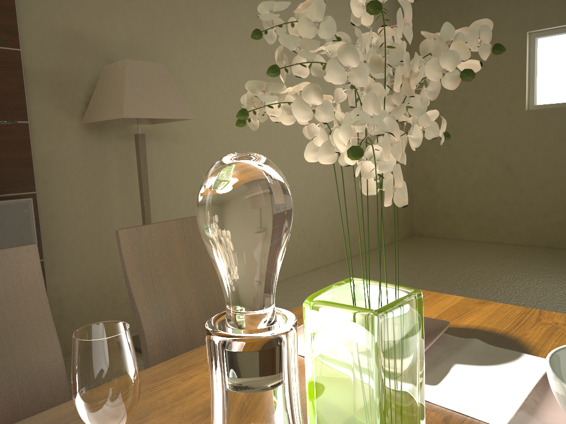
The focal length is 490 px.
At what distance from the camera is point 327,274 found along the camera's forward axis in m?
4.78

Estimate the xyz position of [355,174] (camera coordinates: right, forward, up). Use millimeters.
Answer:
(75, 507, 39)

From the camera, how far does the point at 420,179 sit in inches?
252

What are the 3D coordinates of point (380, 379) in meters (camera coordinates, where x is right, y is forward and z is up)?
(0.11, 0.55, -0.19)

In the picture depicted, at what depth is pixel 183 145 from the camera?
3.69m

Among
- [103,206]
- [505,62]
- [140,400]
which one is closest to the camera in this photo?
[140,400]

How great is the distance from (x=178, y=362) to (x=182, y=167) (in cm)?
280

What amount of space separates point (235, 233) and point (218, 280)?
56.2 inches

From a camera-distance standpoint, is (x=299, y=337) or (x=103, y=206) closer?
(x=299, y=337)

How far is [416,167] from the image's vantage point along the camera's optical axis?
641 cm

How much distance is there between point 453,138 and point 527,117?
865mm

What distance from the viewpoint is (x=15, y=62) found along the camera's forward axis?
276cm

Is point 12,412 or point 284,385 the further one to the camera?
point 12,412

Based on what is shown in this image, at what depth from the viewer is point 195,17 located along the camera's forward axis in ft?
12.2

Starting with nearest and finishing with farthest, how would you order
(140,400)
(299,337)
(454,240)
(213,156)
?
(140,400), (299,337), (213,156), (454,240)

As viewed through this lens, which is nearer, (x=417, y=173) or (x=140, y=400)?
(x=140, y=400)

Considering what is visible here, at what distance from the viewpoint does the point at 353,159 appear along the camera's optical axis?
0.41 meters

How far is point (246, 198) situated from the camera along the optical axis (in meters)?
0.24

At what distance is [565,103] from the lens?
17.3 feet

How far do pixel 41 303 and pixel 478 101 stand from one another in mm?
5622

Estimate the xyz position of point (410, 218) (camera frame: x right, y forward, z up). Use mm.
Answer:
(1687, 6463, -84)

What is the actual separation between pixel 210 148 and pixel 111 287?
1.30 m

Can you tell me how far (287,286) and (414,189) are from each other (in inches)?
112
